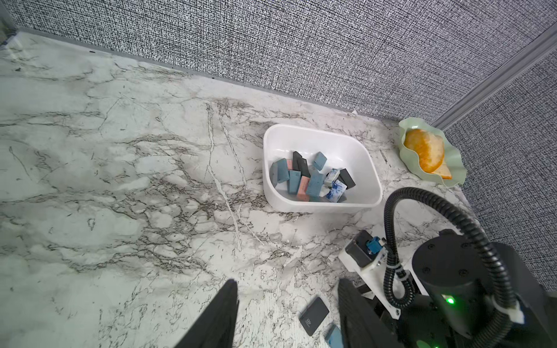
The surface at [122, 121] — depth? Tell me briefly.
The distance from the camera to the surface at [122, 121] is 0.338 metres.
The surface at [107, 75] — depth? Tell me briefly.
The distance from the camera to the surface at [107, 75] is 0.369 metres.
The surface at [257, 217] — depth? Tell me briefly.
The distance from the camera to the surface at [257, 217] is 0.340 metres.
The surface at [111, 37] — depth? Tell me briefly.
The distance from the camera to the surface at [111, 37] is 0.406 metres.
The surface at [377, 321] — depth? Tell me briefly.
The distance from the camera to the surface at [377, 321] is 0.068 metres.
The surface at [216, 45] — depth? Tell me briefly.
The distance from the camera to the surface at [216, 45] is 0.451 metres.
